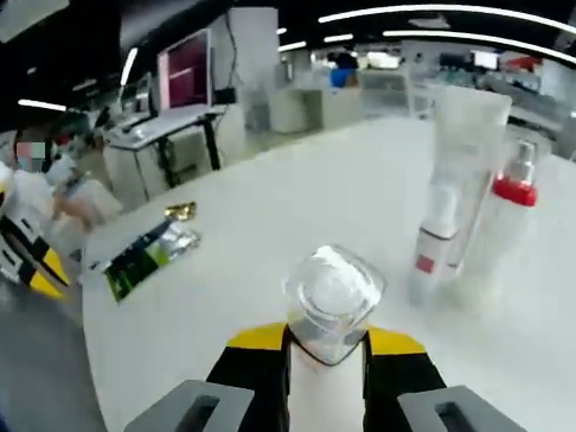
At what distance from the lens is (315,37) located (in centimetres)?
388.6

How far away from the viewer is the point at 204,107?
0.624 metres

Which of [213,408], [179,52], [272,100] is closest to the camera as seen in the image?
[213,408]

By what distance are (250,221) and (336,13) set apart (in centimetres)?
492.1

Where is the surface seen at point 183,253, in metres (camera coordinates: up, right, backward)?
(-0.050, -0.144, -0.320)

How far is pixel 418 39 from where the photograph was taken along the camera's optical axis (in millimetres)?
3181

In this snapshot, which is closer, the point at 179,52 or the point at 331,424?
the point at 331,424

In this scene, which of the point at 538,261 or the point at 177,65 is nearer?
the point at 538,261

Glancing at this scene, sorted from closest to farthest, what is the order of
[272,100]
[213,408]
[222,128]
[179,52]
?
[213,408] → [179,52] → [222,128] → [272,100]

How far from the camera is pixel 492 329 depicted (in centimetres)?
15.3

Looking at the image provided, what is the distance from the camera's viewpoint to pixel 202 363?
0.182 meters

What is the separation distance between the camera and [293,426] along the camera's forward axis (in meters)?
0.130

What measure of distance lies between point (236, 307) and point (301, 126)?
3.628 metres

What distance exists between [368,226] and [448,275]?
14.1 centimetres

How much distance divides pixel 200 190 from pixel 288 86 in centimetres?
335.3

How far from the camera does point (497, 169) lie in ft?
0.429

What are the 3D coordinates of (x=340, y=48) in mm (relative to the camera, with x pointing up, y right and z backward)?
(3186, 880, -3915)

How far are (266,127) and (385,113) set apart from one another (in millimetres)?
2637

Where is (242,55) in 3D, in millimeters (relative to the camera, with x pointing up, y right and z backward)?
(2684, -874, -3582)

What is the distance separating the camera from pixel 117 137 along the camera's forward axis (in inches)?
23.53

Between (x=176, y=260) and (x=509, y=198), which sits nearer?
(x=509, y=198)

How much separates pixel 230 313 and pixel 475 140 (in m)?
0.257

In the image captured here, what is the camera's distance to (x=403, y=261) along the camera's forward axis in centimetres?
25.2
